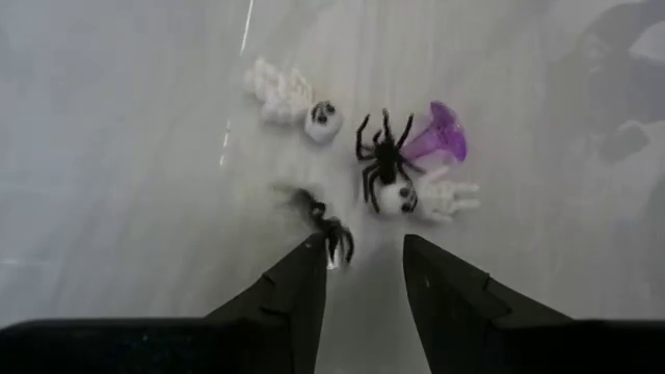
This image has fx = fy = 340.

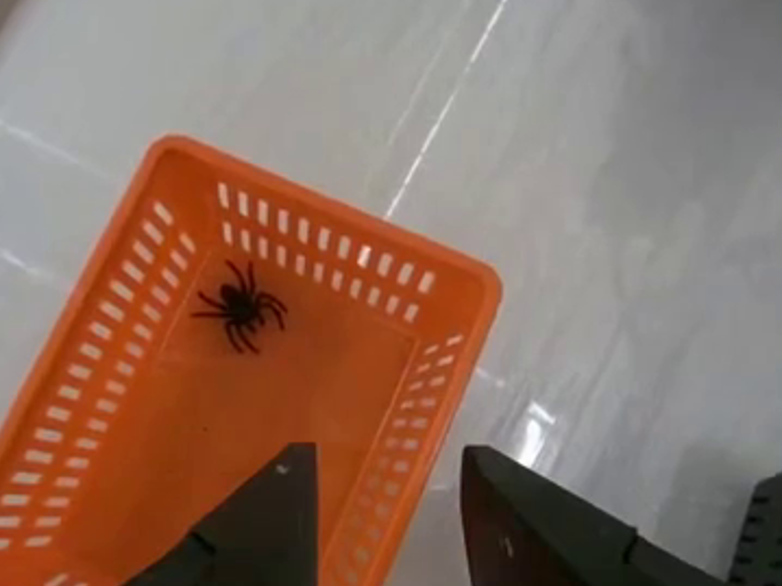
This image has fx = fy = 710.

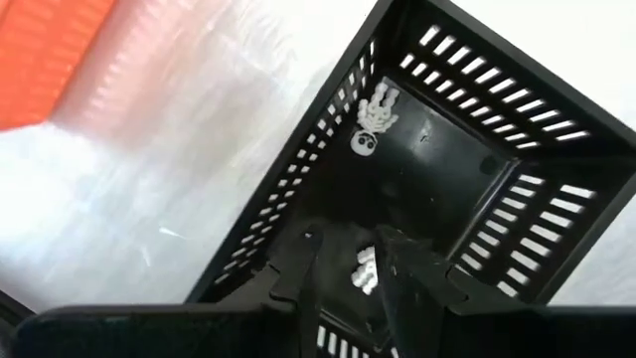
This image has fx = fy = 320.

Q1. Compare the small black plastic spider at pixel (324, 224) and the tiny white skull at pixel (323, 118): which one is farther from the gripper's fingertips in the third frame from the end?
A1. The tiny white skull

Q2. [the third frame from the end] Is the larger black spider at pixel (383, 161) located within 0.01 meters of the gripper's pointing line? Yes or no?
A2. No

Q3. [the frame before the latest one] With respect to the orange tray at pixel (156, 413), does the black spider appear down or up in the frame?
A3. Up

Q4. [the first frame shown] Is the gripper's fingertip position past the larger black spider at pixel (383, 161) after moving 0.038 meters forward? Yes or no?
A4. Yes

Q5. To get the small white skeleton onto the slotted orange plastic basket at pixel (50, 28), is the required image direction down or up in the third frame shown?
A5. Up

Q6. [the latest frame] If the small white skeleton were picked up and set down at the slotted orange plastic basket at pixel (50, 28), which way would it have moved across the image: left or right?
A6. Left

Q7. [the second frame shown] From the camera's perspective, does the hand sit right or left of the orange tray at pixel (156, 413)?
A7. Right

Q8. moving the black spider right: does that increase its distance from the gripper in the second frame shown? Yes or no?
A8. No

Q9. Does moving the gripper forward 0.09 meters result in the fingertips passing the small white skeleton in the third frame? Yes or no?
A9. Yes

